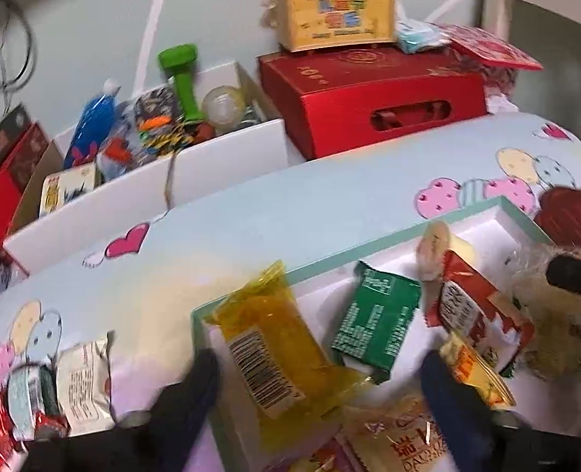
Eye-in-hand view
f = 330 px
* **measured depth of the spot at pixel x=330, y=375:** 17.3 centimeters.
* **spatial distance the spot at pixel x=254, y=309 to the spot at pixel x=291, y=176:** 20.4 centimeters.
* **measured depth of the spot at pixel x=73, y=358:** 22.1 centimeters.
